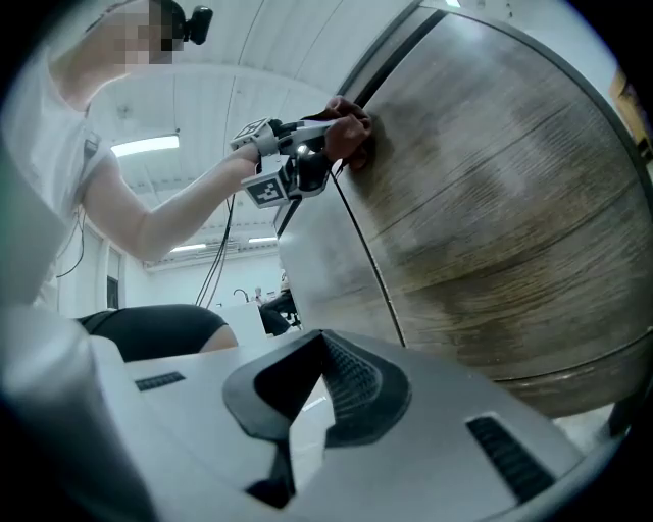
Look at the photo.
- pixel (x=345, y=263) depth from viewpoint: 12.3 inches
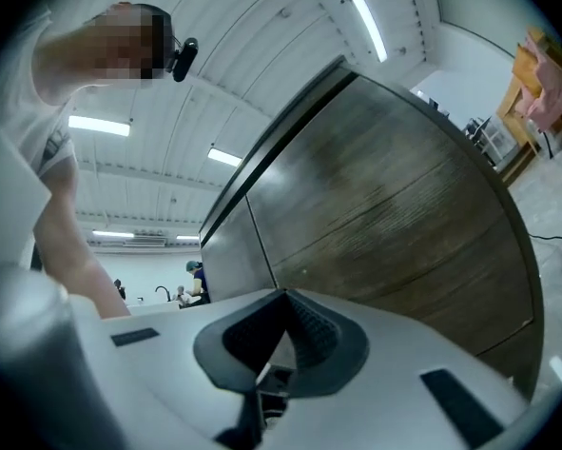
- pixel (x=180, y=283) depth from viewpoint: 157.9 inches
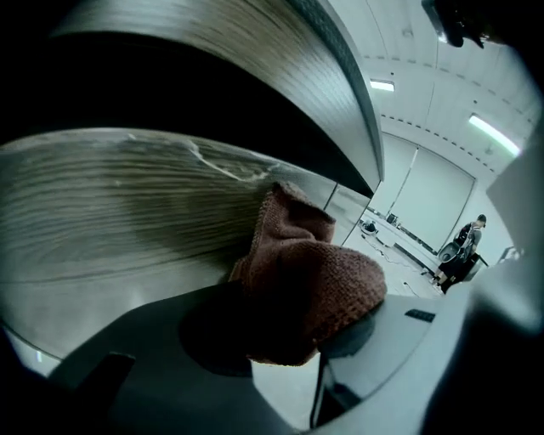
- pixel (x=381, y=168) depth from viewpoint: 10.4 inches
